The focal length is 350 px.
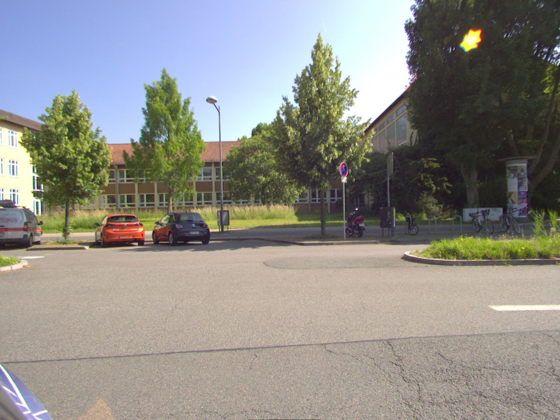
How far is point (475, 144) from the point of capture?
22875 millimetres

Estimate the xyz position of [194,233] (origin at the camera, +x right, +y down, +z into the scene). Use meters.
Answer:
(-3.62, 0.97, 14.82)

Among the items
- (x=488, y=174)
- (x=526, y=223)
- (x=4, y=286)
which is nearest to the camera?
(x=4, y=286)

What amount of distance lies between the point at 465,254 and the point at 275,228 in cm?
1651

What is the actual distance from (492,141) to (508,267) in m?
18.6

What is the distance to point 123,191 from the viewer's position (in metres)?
51.8

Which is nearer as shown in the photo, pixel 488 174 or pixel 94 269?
pixel 94 269

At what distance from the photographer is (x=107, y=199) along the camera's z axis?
194 feet

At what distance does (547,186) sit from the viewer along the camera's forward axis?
95.9 feet

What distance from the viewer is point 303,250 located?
11947mm

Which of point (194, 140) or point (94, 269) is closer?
point (94, 269)

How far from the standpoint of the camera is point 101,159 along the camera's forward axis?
55.9 feet

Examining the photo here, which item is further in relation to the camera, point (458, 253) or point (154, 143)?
point (154, 143)

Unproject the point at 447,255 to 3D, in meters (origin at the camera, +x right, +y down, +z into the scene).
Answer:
(3.88, 1.03, 8.00)

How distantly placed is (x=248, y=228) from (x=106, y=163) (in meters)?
9.75

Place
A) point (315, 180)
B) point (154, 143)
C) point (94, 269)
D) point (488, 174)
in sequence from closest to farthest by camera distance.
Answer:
1. point (94, 269)
2. point (315, 180)
3. point (488, 174)
4. point (154, 143)

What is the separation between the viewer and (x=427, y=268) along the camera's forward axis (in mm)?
7271

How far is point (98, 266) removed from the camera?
29.2ft

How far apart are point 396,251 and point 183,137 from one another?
93.4 ft

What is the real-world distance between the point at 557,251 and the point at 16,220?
19.3 metres

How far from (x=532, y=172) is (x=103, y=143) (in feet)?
96.8

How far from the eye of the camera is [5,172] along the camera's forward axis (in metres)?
43.6

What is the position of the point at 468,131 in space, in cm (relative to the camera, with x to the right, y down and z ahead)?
(1193, -486, 2180)
